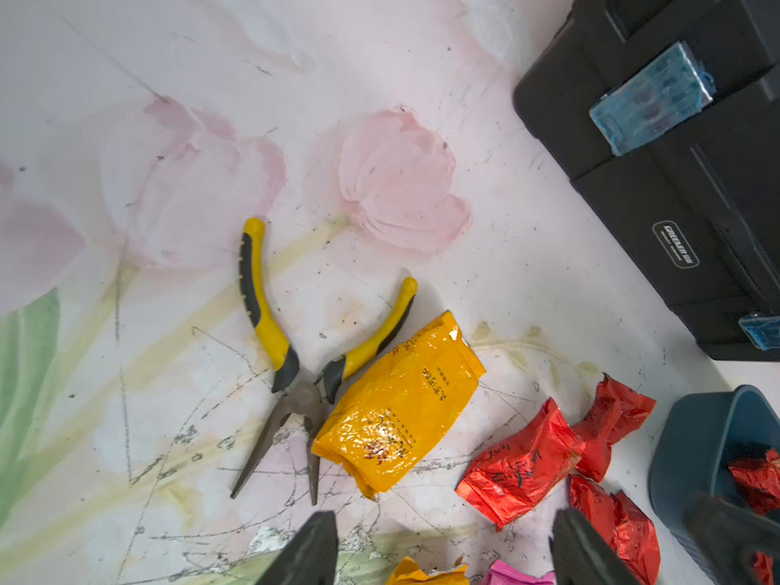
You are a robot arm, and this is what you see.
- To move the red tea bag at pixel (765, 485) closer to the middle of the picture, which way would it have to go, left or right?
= left
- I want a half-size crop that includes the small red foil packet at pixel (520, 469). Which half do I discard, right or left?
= left
